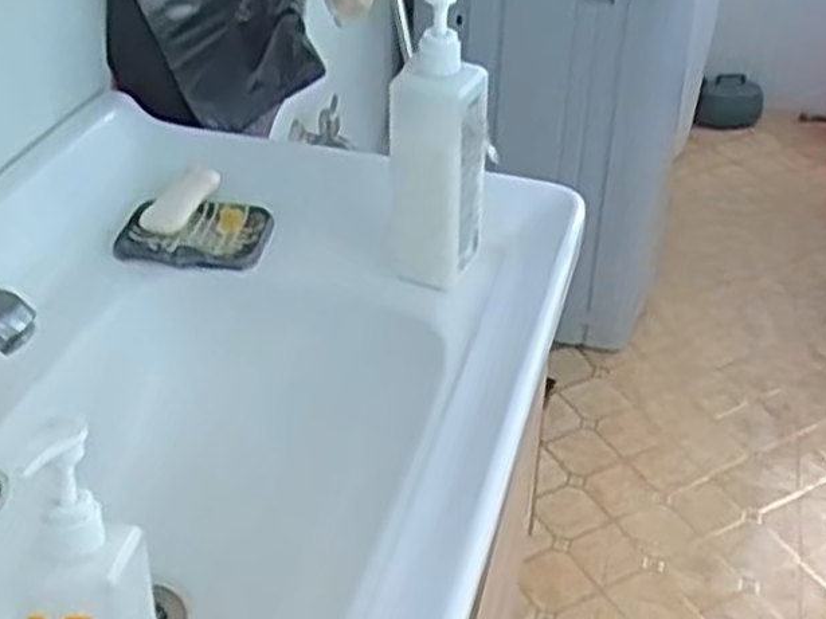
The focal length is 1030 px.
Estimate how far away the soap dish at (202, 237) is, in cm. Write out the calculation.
Edges: (118, 233), (270, 239)
Real size ≈ 12.8 cm
Size in pixels = sqrt((270 - 118)^2 + (239 - 233)^2) = 152 px
Distance = focal length * real size / size in pixels = 1030 * 12.8 / 152 = 86.7 cm
